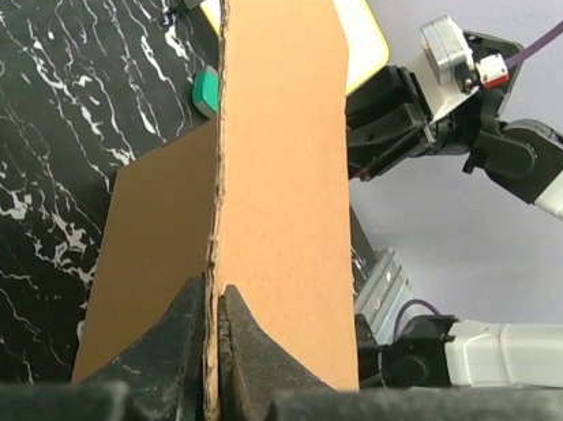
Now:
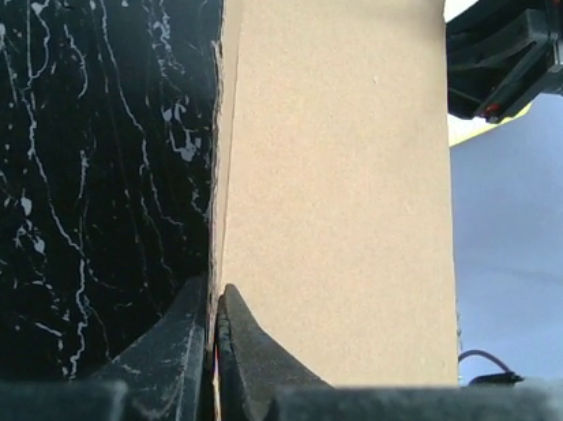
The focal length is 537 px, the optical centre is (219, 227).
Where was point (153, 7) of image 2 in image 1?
out of view
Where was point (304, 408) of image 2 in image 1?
on the gripper
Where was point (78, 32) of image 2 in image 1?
out of view
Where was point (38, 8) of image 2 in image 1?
out of view
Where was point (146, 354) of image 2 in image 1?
on the gripper
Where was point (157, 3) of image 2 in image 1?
out of view
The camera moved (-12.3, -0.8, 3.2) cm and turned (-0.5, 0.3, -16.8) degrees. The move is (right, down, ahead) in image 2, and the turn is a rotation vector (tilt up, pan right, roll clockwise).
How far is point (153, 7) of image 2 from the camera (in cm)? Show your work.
Same point in image 1: out of view, so can't triangulate
Depth ≈ 35.3 cm
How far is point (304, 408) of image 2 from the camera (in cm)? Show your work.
Same point in image 1: it moves with the camera, so can't triangulate
Depth ≈ 3.3 cm
